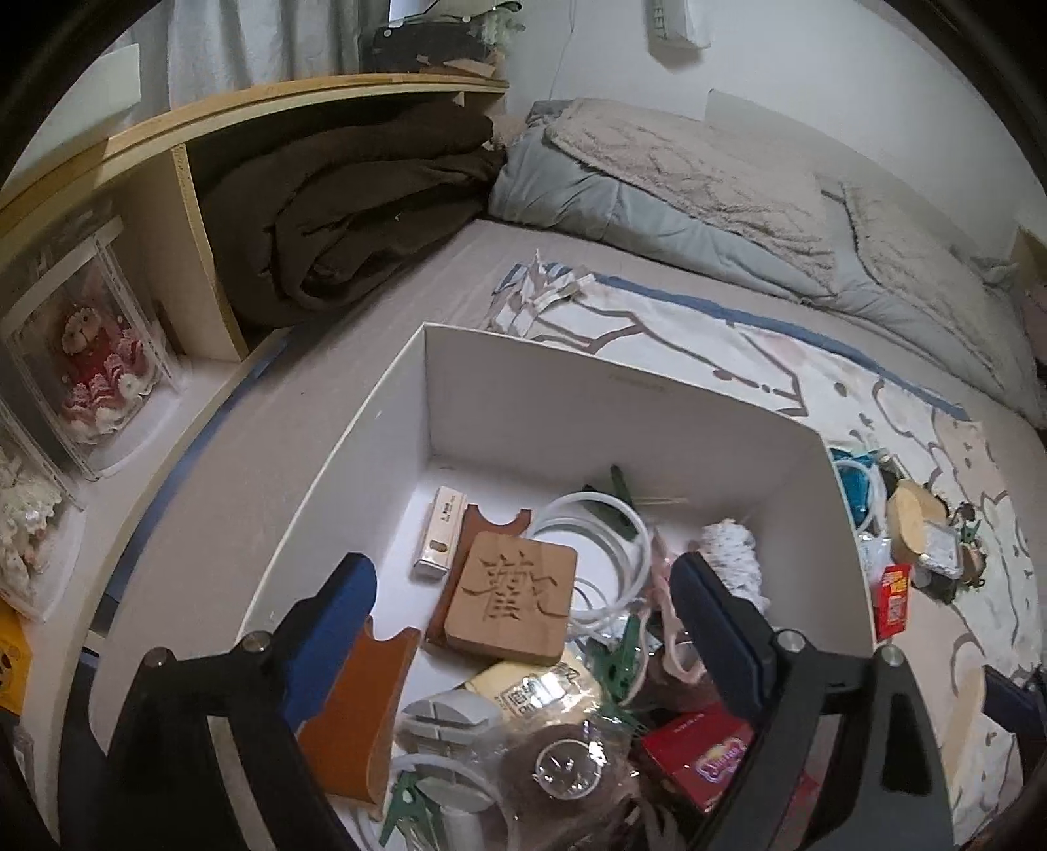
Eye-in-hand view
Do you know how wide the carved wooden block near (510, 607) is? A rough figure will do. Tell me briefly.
About 6 centimetres, judging by the image.
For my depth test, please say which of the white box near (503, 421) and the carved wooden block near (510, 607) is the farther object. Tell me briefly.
It's the white box.
